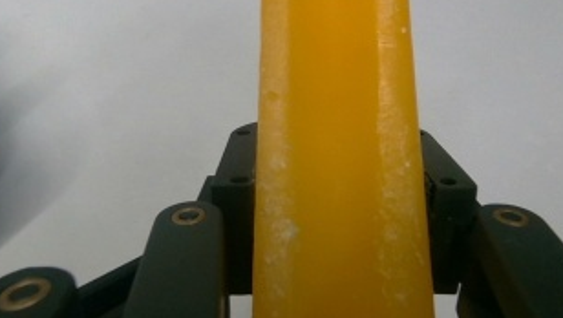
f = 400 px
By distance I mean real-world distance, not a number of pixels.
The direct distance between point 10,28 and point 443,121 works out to 25.5 cm.
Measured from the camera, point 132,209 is 20.8 cm away.
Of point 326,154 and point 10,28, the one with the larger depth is point 10,28.
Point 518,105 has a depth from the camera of 22.7 cm.
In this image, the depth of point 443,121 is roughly 22.3 cm.
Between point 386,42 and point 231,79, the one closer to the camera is point 386,42.
